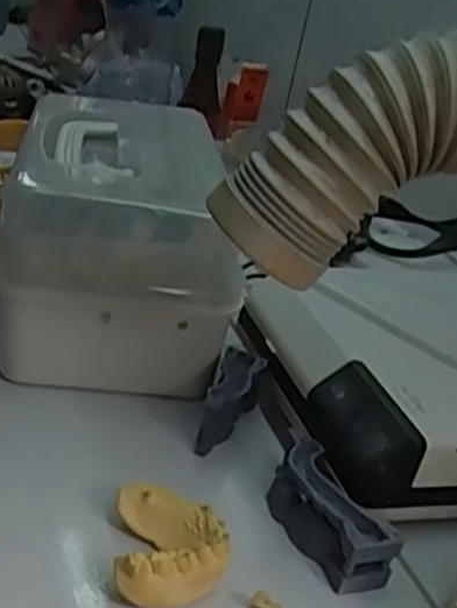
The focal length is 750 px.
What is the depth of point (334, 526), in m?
0.373
